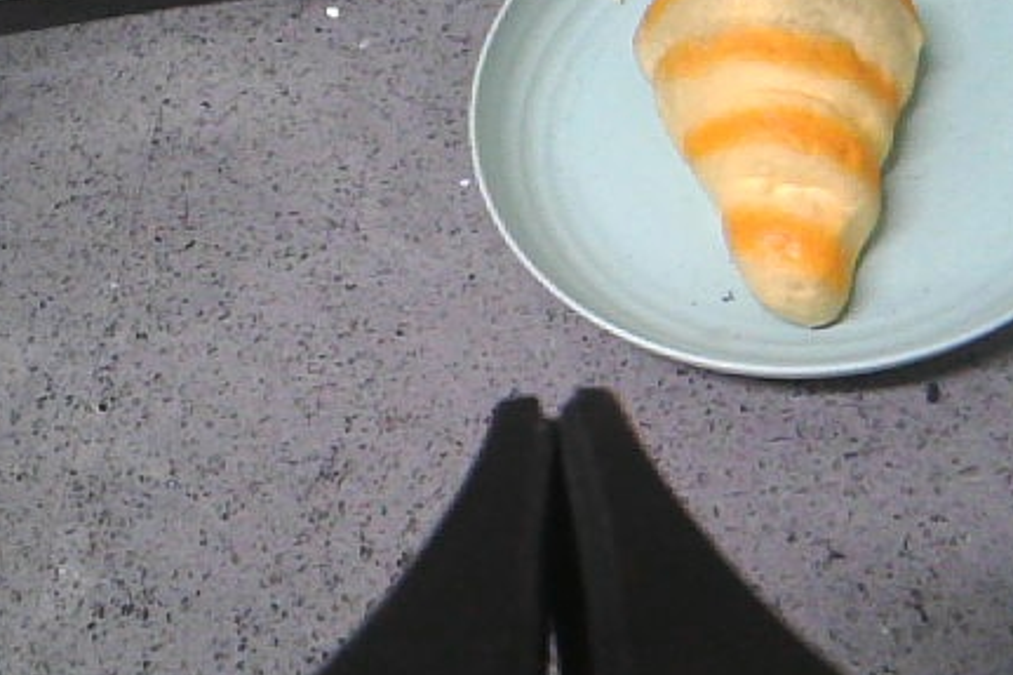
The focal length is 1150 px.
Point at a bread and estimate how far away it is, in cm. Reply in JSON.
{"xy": [779, 50], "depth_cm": 32.1}
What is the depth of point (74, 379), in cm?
37.1
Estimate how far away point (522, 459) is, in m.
0.097
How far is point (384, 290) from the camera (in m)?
0.363
